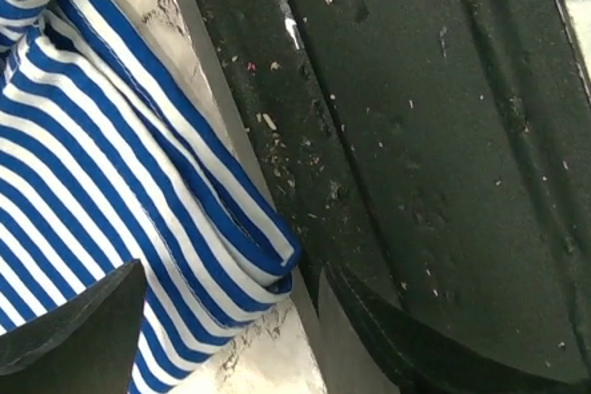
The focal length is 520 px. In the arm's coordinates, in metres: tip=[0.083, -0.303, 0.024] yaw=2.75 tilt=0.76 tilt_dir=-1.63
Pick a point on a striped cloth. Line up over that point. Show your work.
Striped cloth: pixel (18, 152)
Going straight down, the gripper lands at: (234, 279)
Gap right in the image: about -0.067 m
Gap up in the image: about 0.035 m
Image right, in the arm's axes = (cos(yaw), sin(yaw)) = (cos(2.75), sin(2.75)) = (-0.924, 0.382)
Image up, in the arm's axes = (-sin(yaw), cos(yaw)) = (-0.382, -0.924)
Move = gap right * image right + gap up * image up = -0.067 * (-0.924, 0.382) + 0.035 * (-0.382, -0.924) = (0.049, -0.058) m
New position = tip + move = (0.083, -0.303) + (0.049, -0.058) = (0.132, -0.361) m
Length of the move = sqrt(0.049^2 + (-0.058)^2) = 0.076 m
Already lined up (within 0.02 m)? 0.076 >= 0.02, so no
